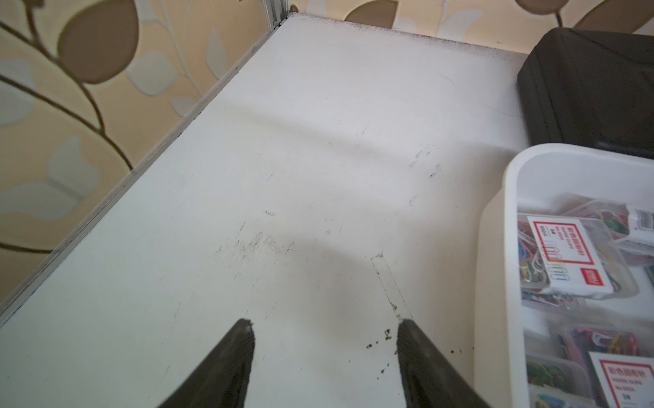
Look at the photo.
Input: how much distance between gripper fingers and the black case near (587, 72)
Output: ~34.3 centimeters
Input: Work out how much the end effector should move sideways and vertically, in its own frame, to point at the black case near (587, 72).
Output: right 26.4 centimeters, up 9.5 centimeters
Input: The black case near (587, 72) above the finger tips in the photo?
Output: yes
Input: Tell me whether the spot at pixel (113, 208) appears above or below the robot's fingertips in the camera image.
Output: above
